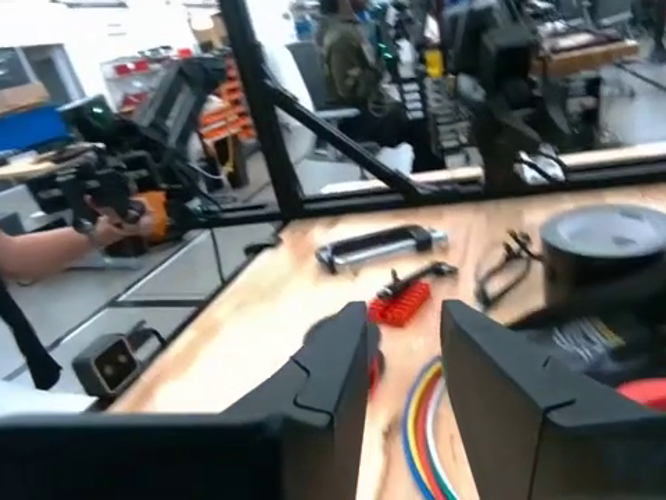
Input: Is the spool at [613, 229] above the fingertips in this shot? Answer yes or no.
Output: Yes.
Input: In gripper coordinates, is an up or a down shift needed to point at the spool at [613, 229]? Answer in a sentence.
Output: In gripper coordinates, pointing straight at the spool at [613, 229] requires the gripper to move down.
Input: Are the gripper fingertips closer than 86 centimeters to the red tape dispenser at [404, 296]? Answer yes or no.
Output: yes
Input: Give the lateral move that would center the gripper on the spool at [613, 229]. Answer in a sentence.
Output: The side-to-side move that centers the gripper on the spool at [613, 229] is 22.8 centimeters to the right.
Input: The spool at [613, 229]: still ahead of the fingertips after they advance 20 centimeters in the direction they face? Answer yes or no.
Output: yes
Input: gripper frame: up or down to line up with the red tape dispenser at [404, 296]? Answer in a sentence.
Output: In the gripper's own frame, pointing straight at the red tape dispenser at [404, 296] requires the gripper to move down.
